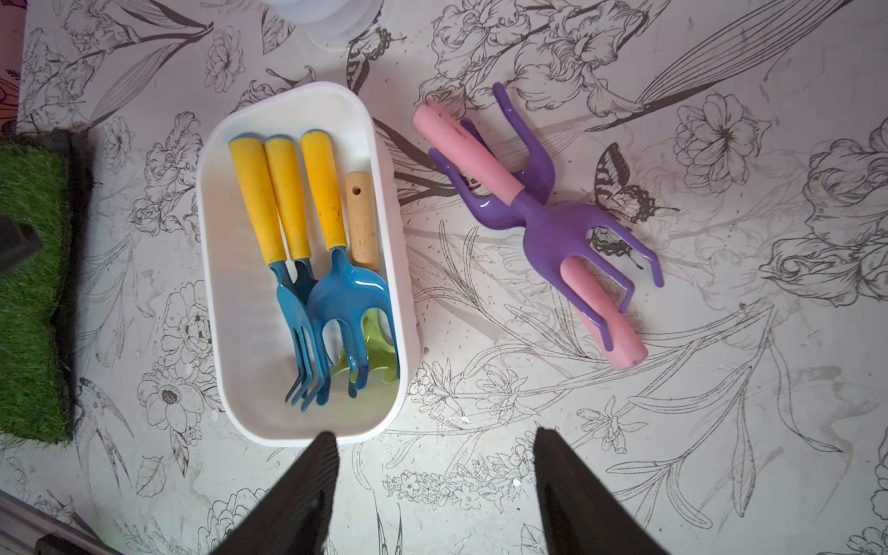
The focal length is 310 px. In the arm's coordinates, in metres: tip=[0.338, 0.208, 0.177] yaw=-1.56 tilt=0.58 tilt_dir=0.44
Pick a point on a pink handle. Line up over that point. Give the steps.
Pink handle: at (436, 126)
Where the gripper would land: (492, 350)
Error right in the picture ≈ -0.036 m
Error up in the picture ≈ 0.161 m
Picture right, in the arm's axes = (cos(yaw), sin(yaw)) = (cos(-1.56), sin(-1.56)) = (0.011, -1.000)
Picture up, in the arm's axes = (-sin(yaw), cos(yaw)) = (1.000, 0.011)
Move = error right × picture right + error up × picture up = -0.036 × (0.011, -1.000) + 0.161 × (1.000, 0.011) = (0.161, 0.038) m
Target = tip + move = (0.338, 0.208) + (0.161, 0.038) = (0.499, 0.246) m
Length of the move = √(0.161² + 0.038²) = 0.165 m
Already lined up (within 0.02 m)? 0.165 ≥ 0.02, so no
